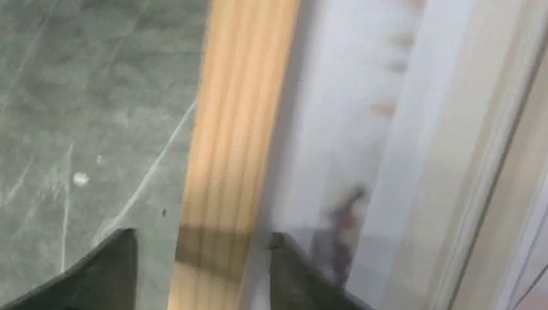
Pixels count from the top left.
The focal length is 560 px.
**Question:** Camera-to-spot at pixel (175,69) range?
**Answer:** about 0.223 meters

**Question:** From this vantage point, how far off is the spot at pixel (151,34)?
**Answer:** about 0.222 meters

**Question:** Looking at this photo, would you say the spot at pixel (203,141) is nearer to the camera than the spot at pixel (153,271)? (Y/N)
**Answer:** Y

